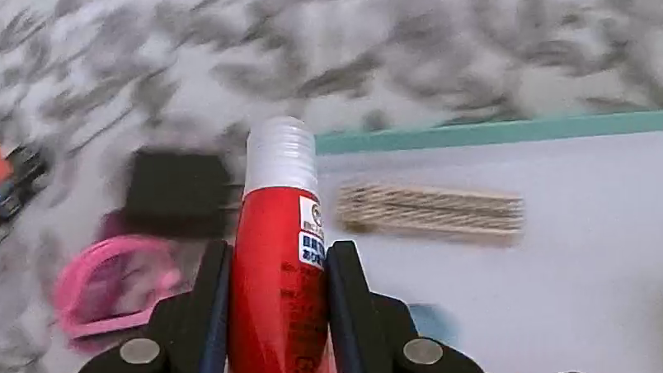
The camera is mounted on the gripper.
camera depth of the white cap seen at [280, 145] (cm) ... 12.7
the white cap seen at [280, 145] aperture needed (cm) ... 1.7
